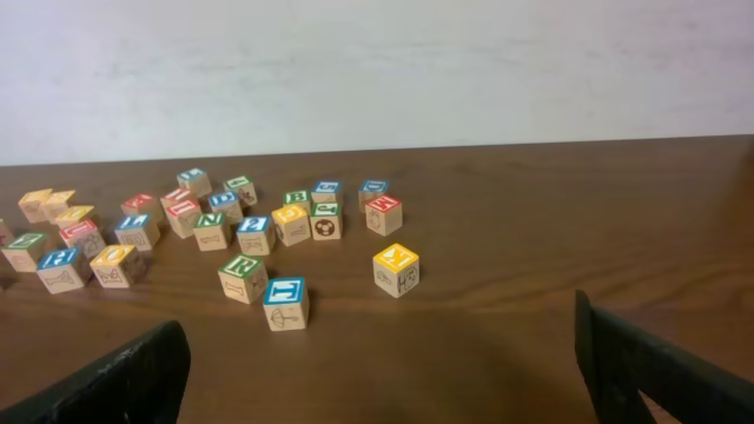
How wide do my fingers need to spread to hold the cube near x=396, y=260?
a: 1.8 inches
b: 0.8 inches
a: 1.8 inches
Compute the depth of the cube near x=396, y=260 in camera coordinates.
a: 6.8 inches
b: 13.1 inches
c: 49.5 inches
d: 25.5 inches
b: 13.1 inches
